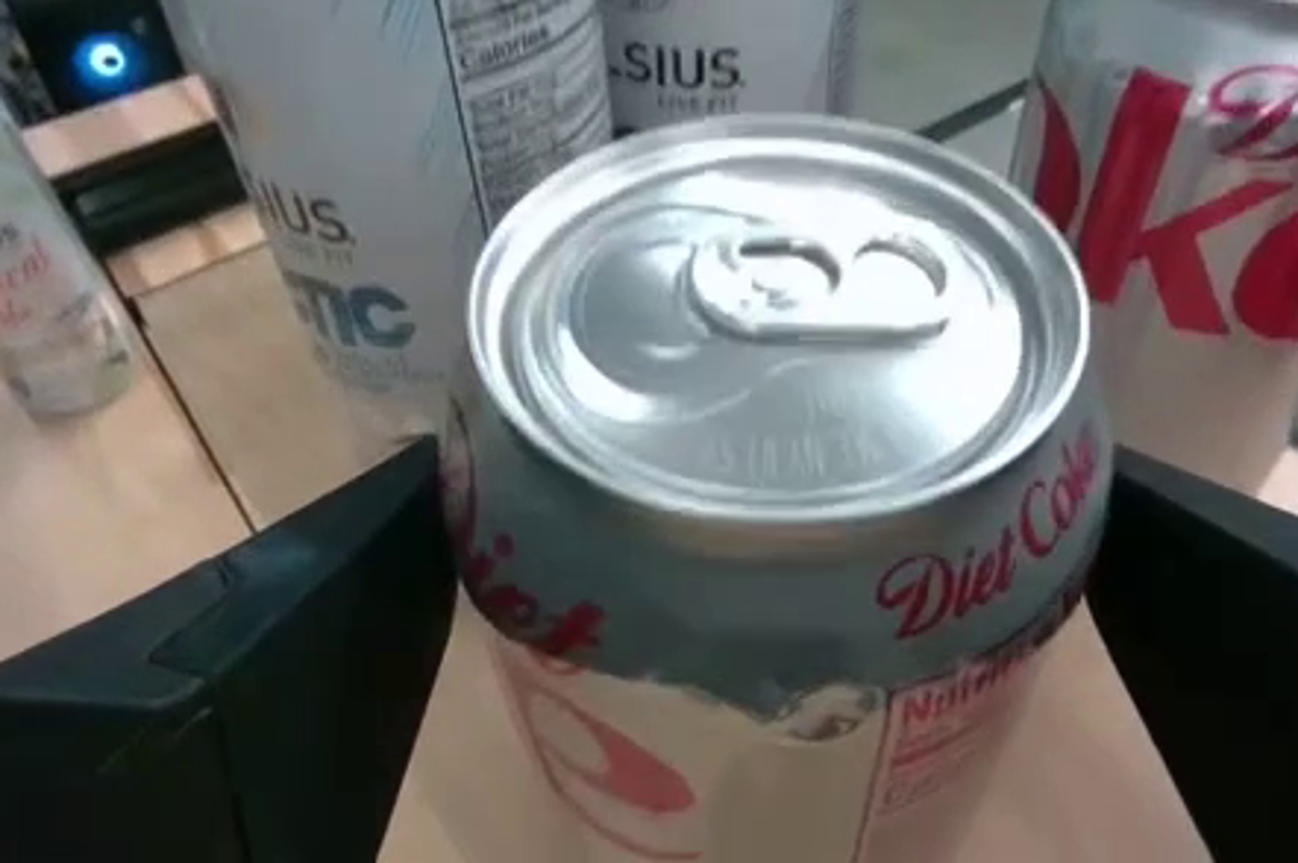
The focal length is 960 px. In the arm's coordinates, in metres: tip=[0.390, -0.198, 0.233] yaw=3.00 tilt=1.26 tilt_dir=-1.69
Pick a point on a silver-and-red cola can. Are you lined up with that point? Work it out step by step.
Silver-and-red cola can: at (779, 438)
Spot straight below the gripper: (791, 489)
Error right in the image ≈ -0.003 m
Error up in the image ≈ -0.023 m (measured in the arm's xy plane; from this camera angle, the point appears above the landing spot)
Image right, in the arm's axes = (cos(yaw), sin(yaw)) = (cos(3.00), sin(3.00)) = (-0.990, 0.141)
Image up, in the arm's axes = (-sin(yaw), cos(yaw)) = (-0.141, -0.990)
Move = error right × image right + error up × image up = -0.003 × (-0.990, 0.141) + (-0.023) × (-0.141, -0.990) = (0.006, 0.022) m
Target = tip + move = (0.390, -0.198) + (0.006, 0.022) = (0.396, -0.176) m
Distance to move = √(0.006² + 0.022²) = 0.023 m
Lined up (within 0.02 m)? 0.023 ≥ 0.02, so no
